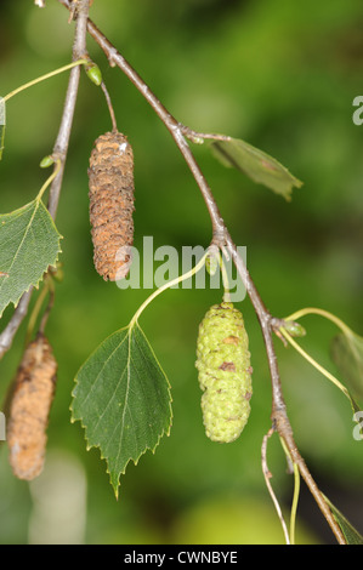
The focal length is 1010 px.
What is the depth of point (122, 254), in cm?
18.1
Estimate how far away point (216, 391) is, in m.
0.18
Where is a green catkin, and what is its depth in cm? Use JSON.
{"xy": [223, 372], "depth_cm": 18.3}
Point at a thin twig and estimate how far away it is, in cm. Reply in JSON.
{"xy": [270, 486], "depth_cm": 18.3}
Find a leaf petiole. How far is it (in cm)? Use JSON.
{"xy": [166, 286], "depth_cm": 18.1}
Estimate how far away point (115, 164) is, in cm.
19.0
